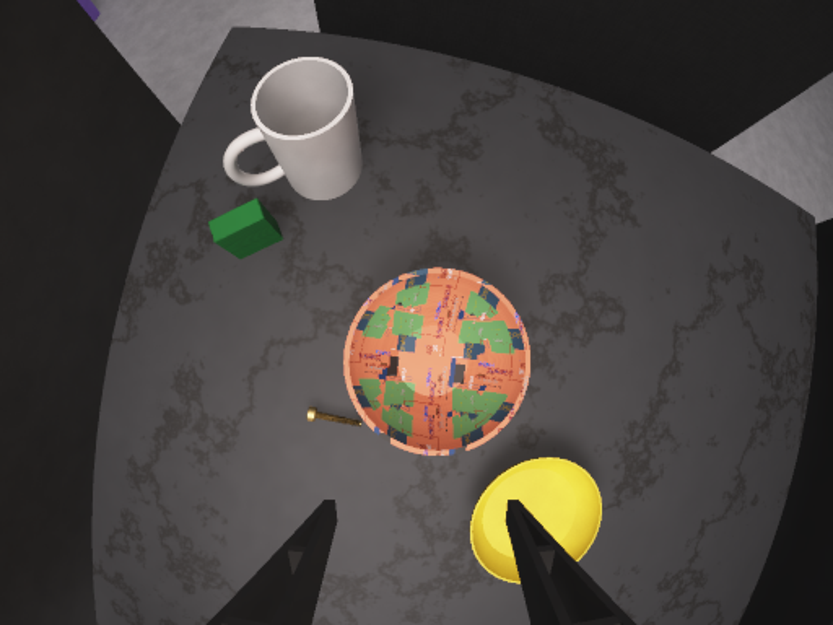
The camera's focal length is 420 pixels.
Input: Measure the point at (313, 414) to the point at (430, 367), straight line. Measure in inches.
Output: 3.9
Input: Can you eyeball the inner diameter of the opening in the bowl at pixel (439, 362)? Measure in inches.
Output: 4.8
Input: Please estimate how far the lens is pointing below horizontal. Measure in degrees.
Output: 84
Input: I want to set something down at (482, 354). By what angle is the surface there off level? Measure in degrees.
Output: 47
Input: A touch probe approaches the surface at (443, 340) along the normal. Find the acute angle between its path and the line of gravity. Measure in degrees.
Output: 0
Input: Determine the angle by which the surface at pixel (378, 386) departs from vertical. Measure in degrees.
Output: 40
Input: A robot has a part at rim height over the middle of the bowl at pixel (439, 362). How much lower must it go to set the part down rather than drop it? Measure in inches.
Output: 1.7
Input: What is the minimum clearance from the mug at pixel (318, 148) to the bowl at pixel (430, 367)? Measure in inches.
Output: 3.6
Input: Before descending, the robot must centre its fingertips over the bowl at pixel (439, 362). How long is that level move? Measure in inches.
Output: 1.9
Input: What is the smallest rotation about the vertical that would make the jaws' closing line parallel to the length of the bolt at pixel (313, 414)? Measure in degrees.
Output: 10
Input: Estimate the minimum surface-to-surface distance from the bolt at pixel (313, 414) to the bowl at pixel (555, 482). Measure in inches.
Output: 4.2
